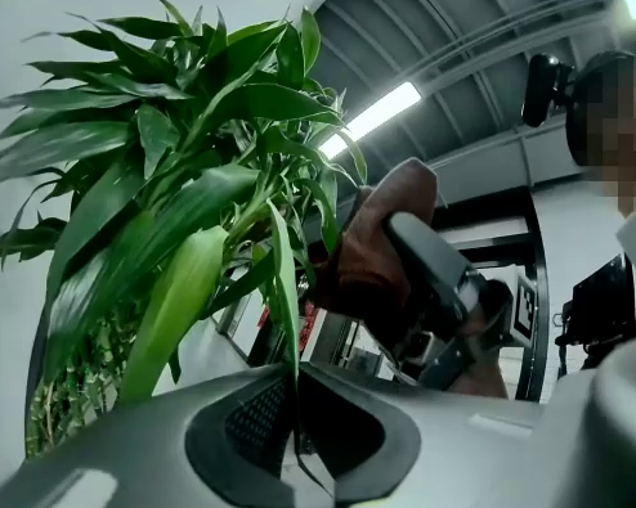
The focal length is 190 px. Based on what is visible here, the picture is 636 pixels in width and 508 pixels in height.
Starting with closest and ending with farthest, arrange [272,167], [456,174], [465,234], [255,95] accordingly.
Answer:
[255,95], [272,167], [456,174], [465,234]

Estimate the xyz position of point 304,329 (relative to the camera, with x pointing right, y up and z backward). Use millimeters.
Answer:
(-223, -1335, -3244)

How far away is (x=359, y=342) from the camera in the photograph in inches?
84.20

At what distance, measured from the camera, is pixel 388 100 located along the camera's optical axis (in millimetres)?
1395

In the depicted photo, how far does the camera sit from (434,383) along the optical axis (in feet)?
0.41

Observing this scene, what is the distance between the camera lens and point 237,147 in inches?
11.81

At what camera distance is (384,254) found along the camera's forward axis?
0.15m

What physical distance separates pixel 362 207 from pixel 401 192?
37 millimetres

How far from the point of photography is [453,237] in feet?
7.29

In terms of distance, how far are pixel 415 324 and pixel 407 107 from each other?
1.91 meters

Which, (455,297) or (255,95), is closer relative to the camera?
(455,297)

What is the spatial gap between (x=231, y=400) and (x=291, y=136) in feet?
1.33

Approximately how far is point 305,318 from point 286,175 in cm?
330.4

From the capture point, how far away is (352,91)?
163.0cm

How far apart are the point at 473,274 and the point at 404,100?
6.114 ft

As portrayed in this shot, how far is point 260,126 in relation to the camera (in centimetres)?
23.7

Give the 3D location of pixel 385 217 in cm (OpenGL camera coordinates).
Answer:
(5.5, 3.0, -15.6)

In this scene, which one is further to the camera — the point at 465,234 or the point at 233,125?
the point at 465,234

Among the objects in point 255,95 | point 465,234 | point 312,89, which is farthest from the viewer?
point 465,234

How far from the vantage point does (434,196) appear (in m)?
0.16

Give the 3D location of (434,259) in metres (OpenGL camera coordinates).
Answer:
(0.091, -0.003, -0.142)

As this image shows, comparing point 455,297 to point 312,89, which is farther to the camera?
point 312,89

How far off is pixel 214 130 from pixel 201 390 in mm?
324
